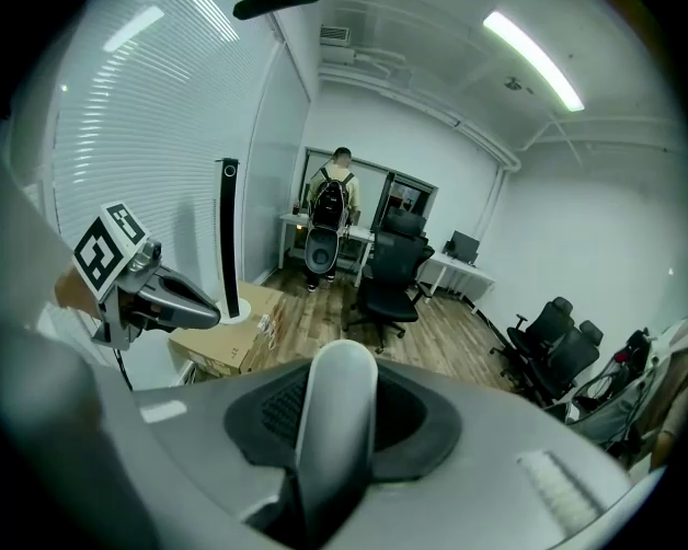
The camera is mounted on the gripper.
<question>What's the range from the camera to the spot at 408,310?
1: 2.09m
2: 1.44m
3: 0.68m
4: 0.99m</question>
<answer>2</answer>
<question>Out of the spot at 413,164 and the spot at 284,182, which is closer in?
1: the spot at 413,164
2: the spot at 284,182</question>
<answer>2</answer>
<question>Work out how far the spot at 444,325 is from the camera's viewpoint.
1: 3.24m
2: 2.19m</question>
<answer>2</answer>
